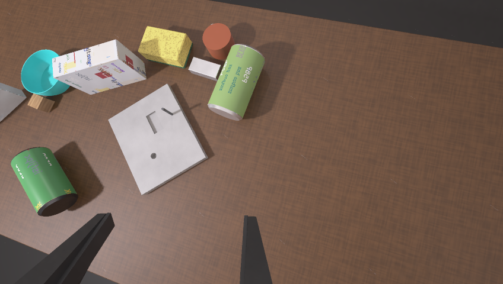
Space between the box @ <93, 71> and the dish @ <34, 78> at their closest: 2.9cm
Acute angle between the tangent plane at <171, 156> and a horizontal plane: 0 deg
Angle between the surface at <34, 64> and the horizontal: 79 deg
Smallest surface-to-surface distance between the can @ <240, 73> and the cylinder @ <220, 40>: 1.2cm
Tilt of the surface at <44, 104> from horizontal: 89 deg
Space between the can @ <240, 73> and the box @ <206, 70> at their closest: 1.6cm
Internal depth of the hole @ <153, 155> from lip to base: 0.7cm
